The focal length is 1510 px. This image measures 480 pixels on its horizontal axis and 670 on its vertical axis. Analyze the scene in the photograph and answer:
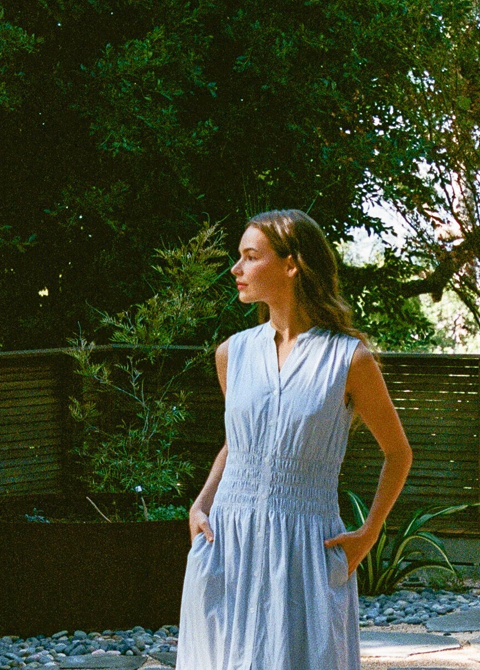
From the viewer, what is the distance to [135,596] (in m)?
7.09

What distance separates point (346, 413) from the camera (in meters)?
3.42

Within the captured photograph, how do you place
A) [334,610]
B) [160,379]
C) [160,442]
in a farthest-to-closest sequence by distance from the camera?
[160,379]
[160,442]
[334,610]

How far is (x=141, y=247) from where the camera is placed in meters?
9.94

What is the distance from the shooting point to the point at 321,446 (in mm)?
3362

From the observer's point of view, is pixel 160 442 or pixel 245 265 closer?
pixel 245 265

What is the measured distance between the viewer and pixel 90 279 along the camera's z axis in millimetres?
10016

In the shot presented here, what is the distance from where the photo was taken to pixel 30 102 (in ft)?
31.7

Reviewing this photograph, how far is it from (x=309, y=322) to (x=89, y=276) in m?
6.67

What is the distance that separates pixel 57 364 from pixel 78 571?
7.58 feet

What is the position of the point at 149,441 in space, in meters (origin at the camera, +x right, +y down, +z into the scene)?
(-0.48, 0.56, 7.97)

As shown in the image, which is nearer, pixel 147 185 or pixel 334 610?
pixel 334 610

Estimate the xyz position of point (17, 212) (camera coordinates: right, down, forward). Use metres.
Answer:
(-1.44, -0.79, 9.82)

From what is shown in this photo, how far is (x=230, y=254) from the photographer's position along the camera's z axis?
10.7 metres

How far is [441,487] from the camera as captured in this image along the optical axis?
898 centimetres

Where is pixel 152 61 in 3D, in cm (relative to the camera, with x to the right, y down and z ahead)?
(-54, -169, 939)

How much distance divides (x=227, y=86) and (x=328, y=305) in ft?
23.6

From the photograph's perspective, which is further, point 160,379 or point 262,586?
point 160,379

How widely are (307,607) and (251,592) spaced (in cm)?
13

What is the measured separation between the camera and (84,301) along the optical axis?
10.1 metres

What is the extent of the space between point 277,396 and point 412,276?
10.5 meters

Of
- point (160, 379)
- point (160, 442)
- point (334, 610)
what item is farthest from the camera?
point (160, 379)

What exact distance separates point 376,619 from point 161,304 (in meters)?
2.03
